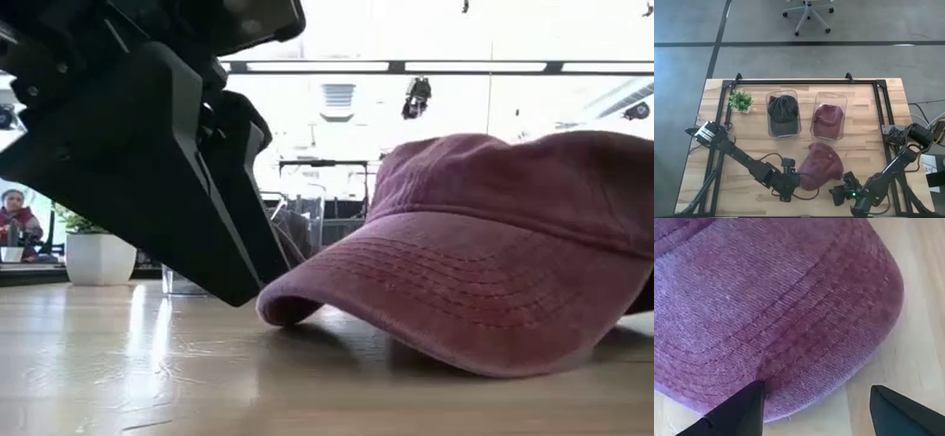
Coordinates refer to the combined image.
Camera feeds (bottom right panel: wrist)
The gripper, to aim squarely at the brim at (801, 353), must move in the image up.
Measured sideways from the fingers, the position of the brim at (801, 353) is 7 millimeters left.
Along the camera's viewing axis, the brim at (801, 353) is 116 millimeters out.
